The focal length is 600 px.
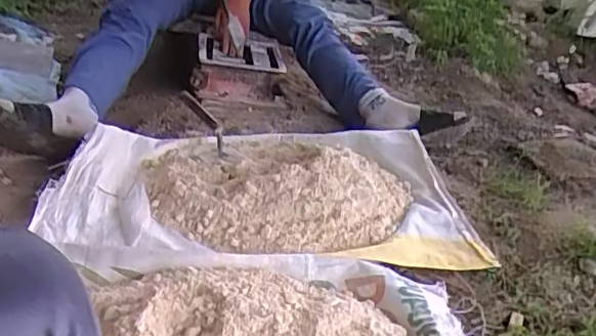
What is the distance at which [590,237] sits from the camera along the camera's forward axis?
1.20m

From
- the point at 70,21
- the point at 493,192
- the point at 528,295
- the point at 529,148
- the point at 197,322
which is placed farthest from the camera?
the point at 70,21

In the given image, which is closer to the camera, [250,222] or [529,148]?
[250,222]

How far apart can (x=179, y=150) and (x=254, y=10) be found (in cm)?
52.6

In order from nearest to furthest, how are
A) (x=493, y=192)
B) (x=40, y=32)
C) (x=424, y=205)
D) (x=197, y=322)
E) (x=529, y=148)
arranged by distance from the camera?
(x=197, y=322)
(x=424, y=205)
(x=493, y=192)
(x=529, y=148)
(x=40, y=32)

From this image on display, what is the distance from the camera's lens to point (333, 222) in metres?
1.14

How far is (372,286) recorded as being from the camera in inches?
39.86

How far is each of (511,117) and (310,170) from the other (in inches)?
37.55

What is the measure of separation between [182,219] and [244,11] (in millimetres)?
685

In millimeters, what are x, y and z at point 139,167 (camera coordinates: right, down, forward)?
(-340, -1, 1292)

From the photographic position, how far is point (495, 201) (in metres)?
1.35

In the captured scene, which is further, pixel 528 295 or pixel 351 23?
pixel 351 23

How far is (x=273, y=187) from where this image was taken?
113.4 centimetres

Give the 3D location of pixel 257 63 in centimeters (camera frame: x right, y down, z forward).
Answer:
(-10.5, -27.2, 156.0)

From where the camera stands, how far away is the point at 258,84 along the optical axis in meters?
1.57

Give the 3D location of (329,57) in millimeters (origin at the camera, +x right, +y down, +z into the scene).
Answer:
(88, -310, 1693)

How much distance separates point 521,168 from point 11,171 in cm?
113.5

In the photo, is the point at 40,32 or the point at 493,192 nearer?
the point at 493,192

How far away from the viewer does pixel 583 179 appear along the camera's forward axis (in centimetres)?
142.9

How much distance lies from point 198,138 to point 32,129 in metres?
0.36

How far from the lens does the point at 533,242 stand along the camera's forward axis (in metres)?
1.20

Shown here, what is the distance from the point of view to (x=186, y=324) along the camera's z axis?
34.04 inches

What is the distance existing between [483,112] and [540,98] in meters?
0.80
